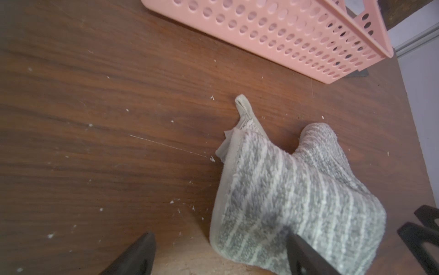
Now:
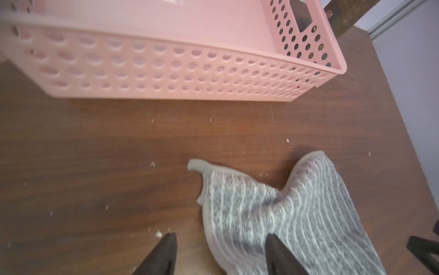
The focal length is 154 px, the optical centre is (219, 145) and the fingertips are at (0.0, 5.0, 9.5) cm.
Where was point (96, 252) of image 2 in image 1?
[161, 156]
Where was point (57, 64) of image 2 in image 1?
out of view
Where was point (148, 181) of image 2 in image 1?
[207, 111]
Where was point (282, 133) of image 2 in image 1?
[318, 109]
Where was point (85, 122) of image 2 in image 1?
[160, 43]
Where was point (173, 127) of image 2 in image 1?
[231, 72]
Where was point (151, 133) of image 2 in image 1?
[213, 71]
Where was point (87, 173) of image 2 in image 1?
[159, 87]
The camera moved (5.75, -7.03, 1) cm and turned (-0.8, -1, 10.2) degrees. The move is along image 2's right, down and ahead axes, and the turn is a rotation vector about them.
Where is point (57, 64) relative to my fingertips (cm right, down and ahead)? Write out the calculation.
Same point in image 1: out of view, so can't triangulate
Estimated depth ≈ 10.9 cm
Right of the camera ≈ -11.5 cm
Down from the camera ≈ -5.4 cm
Offset = (right, down, depth) - fingertips = (-11.5, -5.4, 10.9) - (0.0, 5.0, 9.5) = (-11.5, -10.4, 1.4) cm
Between the fingers? no
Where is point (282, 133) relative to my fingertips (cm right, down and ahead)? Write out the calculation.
Same point in image 1: (318, 109)
Lens distortion: small
With the camera's turn undone = (318, 109) rotated by (0.8, 1, -10.2) degrees = (314, 89)
Shift in y = 89 - 133 = -44 px
Pixels from centre = 89 - 145 = -56 px
Depth = (focal length × move down - pixels from centre × move ahead) / shift = (154 × (-7.03) - (-56) × 1) / (-44) = (-1082.62 - (-56)) / (-44) = -1026.62 / (-44) = 23.3 cm
Right of the camera = (x - centre x) × depth / focal length = (282 - 219) × 23.3 / 154 = 9.5 cm
Down from the camera = (y - centre y) × depth / focal length = (133 - 145) × 23.3 / 154 = -1.8 cm
Offset = (right, down, depth) - fingertips = (9.5, -1.8, 23.3) - (0.0, 5.0, 9.5) = (9.5, -6.8, 13.8) cm
Between the fingers? no
